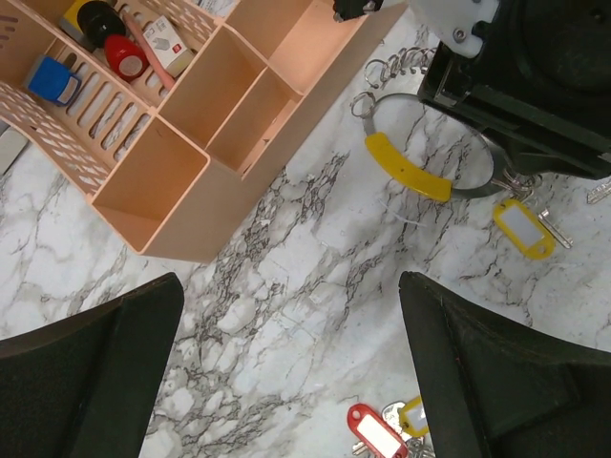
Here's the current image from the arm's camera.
Prompt: sideways offset the yellow tag at pixel (x=514, y=218) vs gripper
A: right: 15.6 cm
B: left: 15.6 cm
Response: A

Prompt: What is the lateral distance, with direction, from the gripper tips to the yellow grip at pixel (x=435, y=188)?
A: left: 10.5 cm
B: right: 10.5 cm
Response: B

Prompt: Is the yellow tag at pixel (x=514, y=218) beyond where the jaws end up after a 5 cm advance along their pointing direction?
A: Yes
B: No
Response: A

Prompt: Going 30 cm along the direction the fingers point: short of the yellow grip at pixel (x=435, y=188) still?
A: Yes
B: No
Response: B

